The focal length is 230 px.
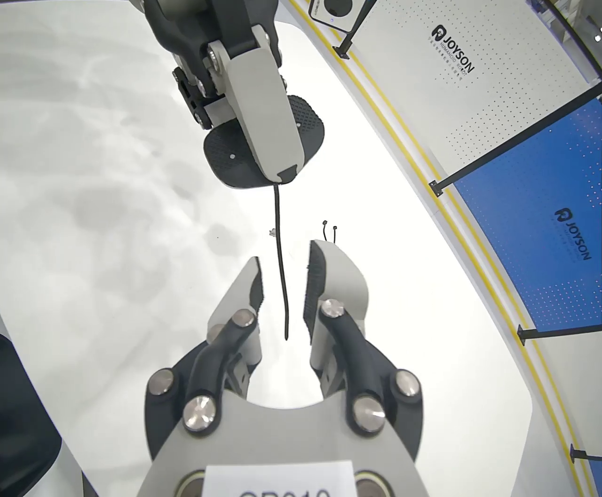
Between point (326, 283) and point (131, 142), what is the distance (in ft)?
0.873

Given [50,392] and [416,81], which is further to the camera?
[416,81]

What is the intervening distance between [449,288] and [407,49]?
1.701 m

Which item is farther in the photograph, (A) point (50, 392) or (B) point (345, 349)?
(A) point (50, 392)

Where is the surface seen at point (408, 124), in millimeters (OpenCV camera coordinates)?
(830, -872, 1593)

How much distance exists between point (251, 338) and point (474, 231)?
212.2cm

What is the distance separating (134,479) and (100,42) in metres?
0.452

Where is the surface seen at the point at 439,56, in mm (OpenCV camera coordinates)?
(890, -1155, 1278)

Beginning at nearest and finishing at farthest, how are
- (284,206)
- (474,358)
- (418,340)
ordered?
(284,206) → (418,340) → (474,358)

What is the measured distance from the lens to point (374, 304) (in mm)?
315

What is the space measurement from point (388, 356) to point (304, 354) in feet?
0.414

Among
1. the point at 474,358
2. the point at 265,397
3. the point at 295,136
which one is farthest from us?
the point at 474,358

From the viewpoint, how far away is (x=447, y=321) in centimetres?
38.1

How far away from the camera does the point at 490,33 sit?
1.077 meters

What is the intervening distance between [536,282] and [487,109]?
1235 millimetres

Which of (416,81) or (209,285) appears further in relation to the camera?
(416,81)

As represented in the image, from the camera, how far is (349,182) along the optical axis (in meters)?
0.381

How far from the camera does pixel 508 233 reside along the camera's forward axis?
148.5 cm

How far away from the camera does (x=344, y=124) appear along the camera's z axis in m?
0.431

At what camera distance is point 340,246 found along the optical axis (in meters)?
0.323

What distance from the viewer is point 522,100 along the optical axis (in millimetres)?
1147

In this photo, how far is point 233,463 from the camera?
5.0 cm

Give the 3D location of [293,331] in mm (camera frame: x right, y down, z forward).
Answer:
(-1, 93, 248)
